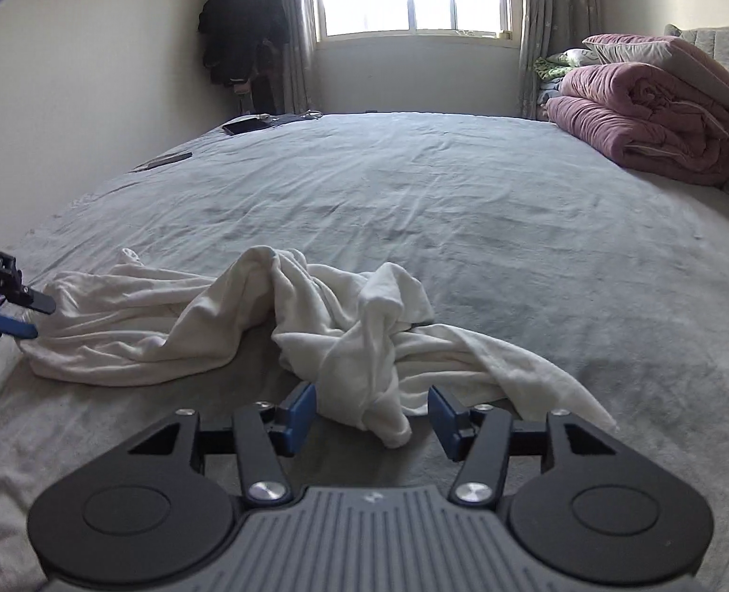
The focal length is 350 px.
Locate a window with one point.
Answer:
(416,13)

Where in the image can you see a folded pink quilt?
(647, 120)

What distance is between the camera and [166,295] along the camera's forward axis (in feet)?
0.76

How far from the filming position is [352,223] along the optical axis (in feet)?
1.32

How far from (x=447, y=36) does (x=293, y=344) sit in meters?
2.57

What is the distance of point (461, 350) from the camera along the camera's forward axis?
18.6cm

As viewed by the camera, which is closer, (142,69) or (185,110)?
(142,69)

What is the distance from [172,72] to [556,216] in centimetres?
231.4

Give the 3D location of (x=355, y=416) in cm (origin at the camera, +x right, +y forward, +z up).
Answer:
(-0.4, 15.2, -5.4)

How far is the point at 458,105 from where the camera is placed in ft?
6.94

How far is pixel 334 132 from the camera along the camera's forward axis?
0.98 metres

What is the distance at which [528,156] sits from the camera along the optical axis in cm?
67.3

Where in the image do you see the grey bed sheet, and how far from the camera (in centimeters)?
[463,205], 43.5 centimeters

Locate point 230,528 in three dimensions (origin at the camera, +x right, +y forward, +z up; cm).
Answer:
(-2.2, 4.5, -3.7)

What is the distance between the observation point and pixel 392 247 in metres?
0.35

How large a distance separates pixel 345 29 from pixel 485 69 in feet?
3.54

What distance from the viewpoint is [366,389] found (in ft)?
0.49

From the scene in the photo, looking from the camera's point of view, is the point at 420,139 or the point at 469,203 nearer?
the point at 469,203

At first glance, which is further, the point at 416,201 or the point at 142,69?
the point at 142,69

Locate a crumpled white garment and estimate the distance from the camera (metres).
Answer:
[320,317], 0.192 metres

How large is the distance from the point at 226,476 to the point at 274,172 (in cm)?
58.8
